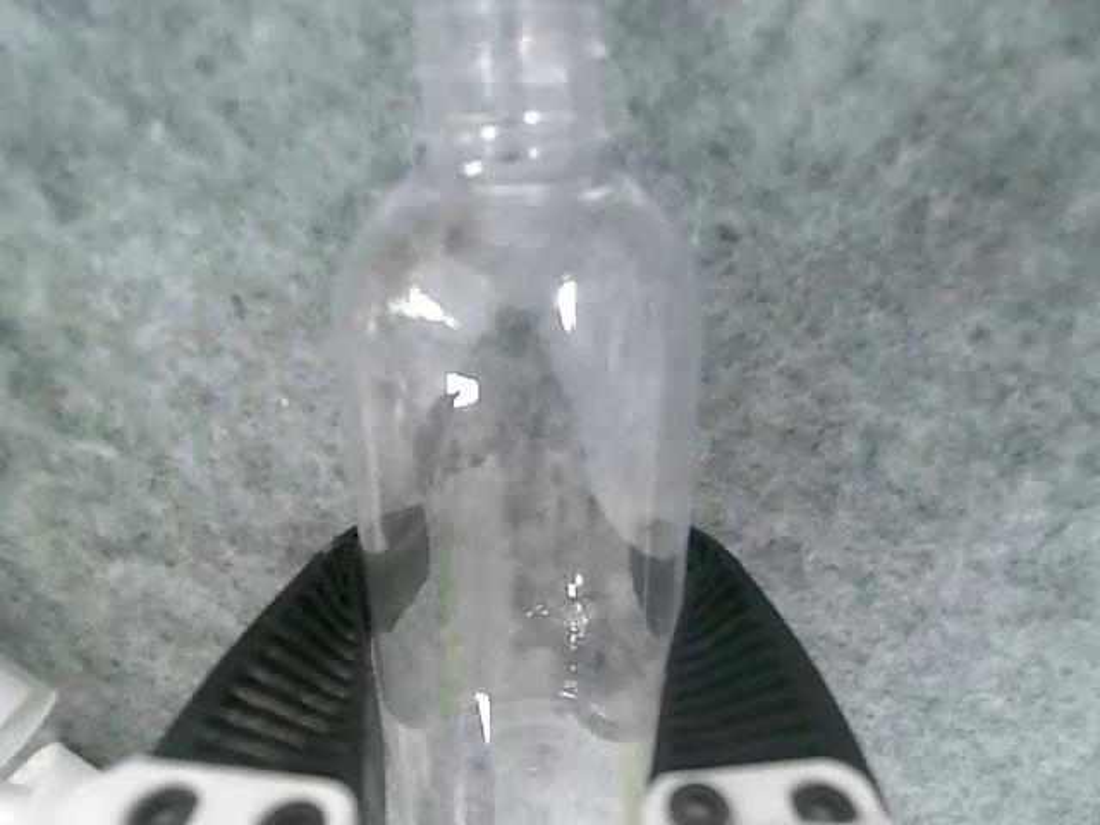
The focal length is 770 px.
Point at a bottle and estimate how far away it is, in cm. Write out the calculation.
Location: (518, 301)
Edge pixels: (344, 412), (695, 412)
Span in pixels = 695 - 344 = 351 px
True span ≈ 5.1 cm
Depth = focal length · true span / span in pixels = 770 · 5.1 / 351 = 11.2 cm
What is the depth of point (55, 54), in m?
0.098
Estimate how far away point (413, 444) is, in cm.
11.2
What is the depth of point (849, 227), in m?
0.105
